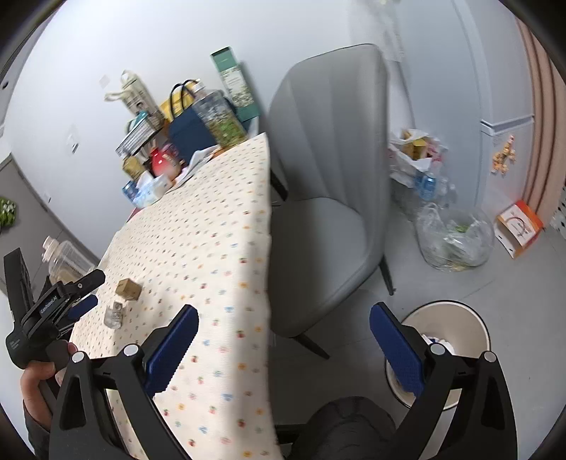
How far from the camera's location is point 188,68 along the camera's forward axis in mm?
667

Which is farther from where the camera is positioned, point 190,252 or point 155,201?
point 155,201

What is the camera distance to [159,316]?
24.2 cm

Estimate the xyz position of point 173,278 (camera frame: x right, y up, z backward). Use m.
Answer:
(-0.157, -0.051, -0.282)

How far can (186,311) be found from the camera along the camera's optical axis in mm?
99

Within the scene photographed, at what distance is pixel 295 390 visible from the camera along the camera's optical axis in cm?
74.6

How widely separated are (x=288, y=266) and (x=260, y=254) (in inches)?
13.37

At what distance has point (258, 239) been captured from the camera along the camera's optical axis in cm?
28.2

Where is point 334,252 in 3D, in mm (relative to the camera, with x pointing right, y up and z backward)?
(137, -25, -564)

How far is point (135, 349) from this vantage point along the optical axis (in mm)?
63

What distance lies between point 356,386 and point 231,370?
73.2cm

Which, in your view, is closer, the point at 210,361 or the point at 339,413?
the point at 210,361

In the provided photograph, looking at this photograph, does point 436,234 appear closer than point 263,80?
Yes

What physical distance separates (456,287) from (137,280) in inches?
42.19

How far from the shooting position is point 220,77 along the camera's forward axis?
28.36 inches

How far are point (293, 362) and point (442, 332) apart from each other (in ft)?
2.034

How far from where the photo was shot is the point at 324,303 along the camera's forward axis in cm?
48.8

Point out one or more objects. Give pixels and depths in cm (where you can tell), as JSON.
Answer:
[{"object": "grey chair", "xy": [329, 198], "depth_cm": 71.7}, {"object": "bin", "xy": [471, 318]}]
